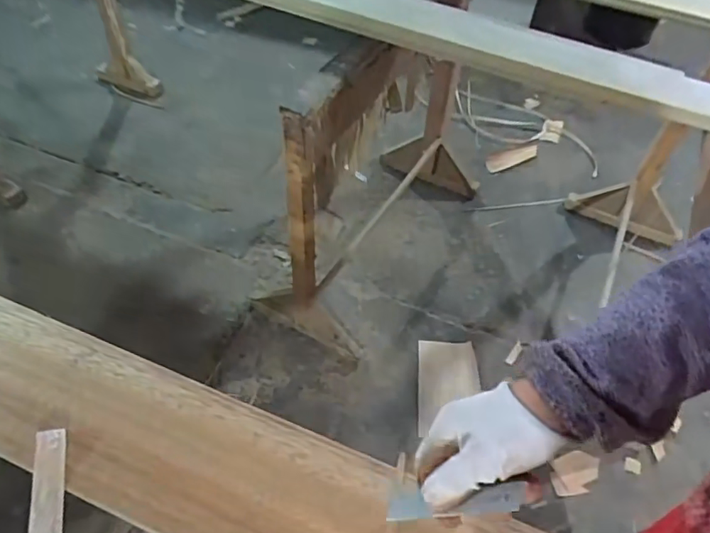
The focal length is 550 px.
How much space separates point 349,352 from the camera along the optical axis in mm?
1398

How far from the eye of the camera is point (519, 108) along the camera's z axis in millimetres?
2196

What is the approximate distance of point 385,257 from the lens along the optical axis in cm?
163.6

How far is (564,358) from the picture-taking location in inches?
13.86

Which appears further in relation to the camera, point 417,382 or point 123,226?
point 123,226

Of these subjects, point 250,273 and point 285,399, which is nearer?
point 285,399

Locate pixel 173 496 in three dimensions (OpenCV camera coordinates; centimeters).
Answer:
(-14.7, 18.6, 44.0)

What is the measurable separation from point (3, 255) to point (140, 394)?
1428 mm

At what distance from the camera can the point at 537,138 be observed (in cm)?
205.4

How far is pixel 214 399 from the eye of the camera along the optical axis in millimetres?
493

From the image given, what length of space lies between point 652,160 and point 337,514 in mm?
1545

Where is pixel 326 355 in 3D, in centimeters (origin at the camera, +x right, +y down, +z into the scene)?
(-7.4, 23.6, 144.0)

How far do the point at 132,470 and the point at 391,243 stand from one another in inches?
49.95

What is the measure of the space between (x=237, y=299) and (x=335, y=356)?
0.34 m

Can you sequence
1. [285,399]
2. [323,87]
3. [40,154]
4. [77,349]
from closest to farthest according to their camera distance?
[77,349] < [323,87] < [285,399] < [40,154]

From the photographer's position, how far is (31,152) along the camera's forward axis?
81.45 inches

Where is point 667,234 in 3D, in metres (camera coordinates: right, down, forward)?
(0.983, -0.100, 1.715)

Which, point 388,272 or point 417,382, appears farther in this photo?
point 388,272

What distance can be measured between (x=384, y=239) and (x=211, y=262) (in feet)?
1.70

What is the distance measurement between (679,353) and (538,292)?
4.416ft

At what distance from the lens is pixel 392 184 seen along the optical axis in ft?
6.36

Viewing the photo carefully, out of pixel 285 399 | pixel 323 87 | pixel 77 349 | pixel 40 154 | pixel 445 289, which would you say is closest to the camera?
pixel 77 349

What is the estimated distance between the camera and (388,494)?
0.44 metres
